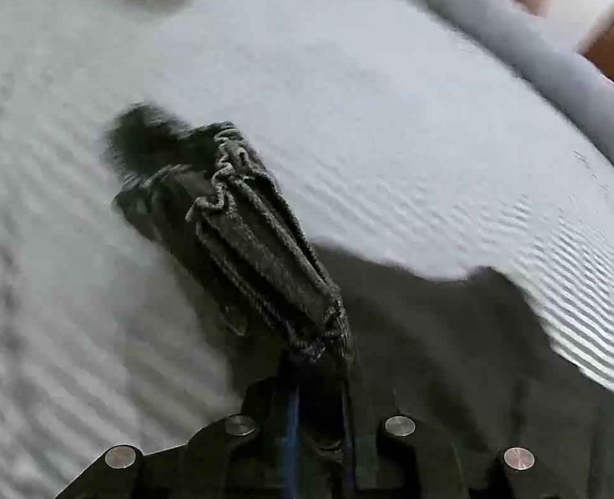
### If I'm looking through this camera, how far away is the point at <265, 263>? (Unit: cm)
11.9 centimeters

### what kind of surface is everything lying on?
it's a light grey or white striped fabric surface, like a bed sheet.

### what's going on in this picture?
a black gripper is holding up a bunched part of a dark garment, with the rest of it lying on a pale striped fabric surface.

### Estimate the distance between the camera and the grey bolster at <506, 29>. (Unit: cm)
80.8 centimeters

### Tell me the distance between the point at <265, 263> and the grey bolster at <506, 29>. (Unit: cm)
105.2 centimeters

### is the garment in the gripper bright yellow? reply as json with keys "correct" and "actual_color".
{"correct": false, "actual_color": "black or dark grey"}

